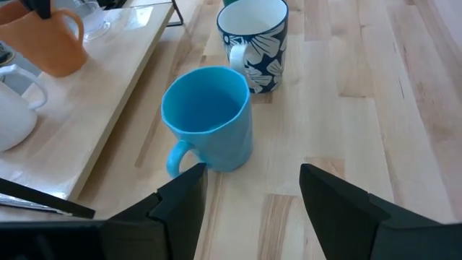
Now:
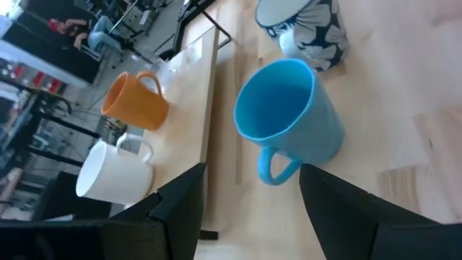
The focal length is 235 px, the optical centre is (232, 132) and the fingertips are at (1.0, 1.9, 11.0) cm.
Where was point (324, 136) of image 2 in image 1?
[236, 150]
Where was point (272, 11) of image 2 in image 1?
[234, 21]
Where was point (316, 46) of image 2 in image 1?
[257, 70]
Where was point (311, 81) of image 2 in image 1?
[245, 98]
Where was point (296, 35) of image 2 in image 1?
[246, 52]
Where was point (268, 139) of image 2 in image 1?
[188, 134]
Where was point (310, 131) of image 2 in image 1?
[228, 140]
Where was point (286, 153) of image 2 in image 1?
[198, 153]
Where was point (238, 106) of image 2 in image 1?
[169, 93]
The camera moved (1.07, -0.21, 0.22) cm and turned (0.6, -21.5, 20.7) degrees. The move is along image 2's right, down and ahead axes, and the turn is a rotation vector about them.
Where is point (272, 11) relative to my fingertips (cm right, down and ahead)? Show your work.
In image 1: (234, 21)
Lens distortion: small, but the parallax is too slight for a reliable depth
Depth by eye ≈ 26.7 cm
Right of the camera ≈ 4.5 cm
Down from the camera ≈ -13.9 cm
Offset = (right, down, depth) - fingertips = (4.5, -13.9, 26.7) - (1.0, 1.9, 11.0) = (3.5, -15.8, 15.7) cm
Between the fingers? no
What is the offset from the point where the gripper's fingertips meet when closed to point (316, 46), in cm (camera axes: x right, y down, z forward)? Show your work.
In image 1: (257, 70)
Lens distortion: small
Corrected for the turn = (257, 70) rotated by (-0.6, 21.5, -20.7) degrees = (325, 44)
Shift in x = 325 - 316 = 9 px, too small to triangulate
Depth by eye ≈ 26.5 cm
Right of the camera = (x - centre x) * depth / focal length = (316 - 232) * 26.5 / 235 = 9.5 cm
Down from the camera = (y - centre y) * depth / focal length = (46 - 132) * 26.5 / 235 = -9.7 cm
Offset = (right, down, depth) - fingertips = (9.5, -9.7, 26.5) - (1.0, 1.9, 11.0) = (8.5, -11.6, 15.5) cm
Between the fingers? no
